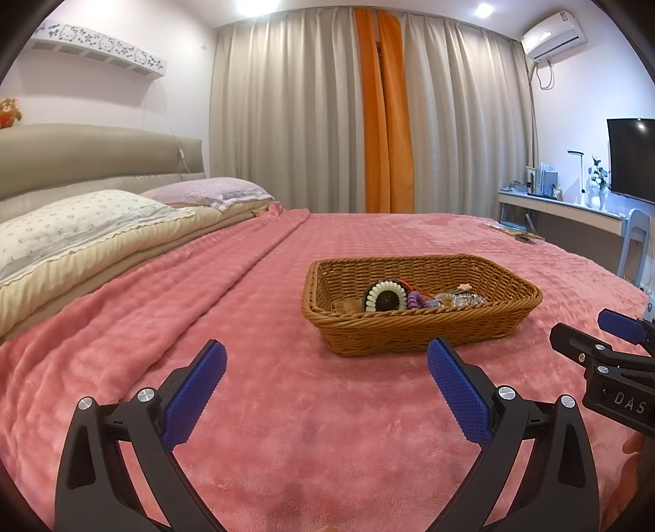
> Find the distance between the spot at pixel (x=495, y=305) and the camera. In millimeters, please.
217 millimeters
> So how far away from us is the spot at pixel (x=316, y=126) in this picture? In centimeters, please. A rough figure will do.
183 centimeters
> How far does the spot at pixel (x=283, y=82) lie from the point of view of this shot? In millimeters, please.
1707 millimeters
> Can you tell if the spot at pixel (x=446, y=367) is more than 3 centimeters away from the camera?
yes
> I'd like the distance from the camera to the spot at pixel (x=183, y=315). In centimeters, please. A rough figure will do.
31 centimeters
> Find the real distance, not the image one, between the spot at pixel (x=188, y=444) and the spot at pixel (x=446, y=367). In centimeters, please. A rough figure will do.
19 centimeters
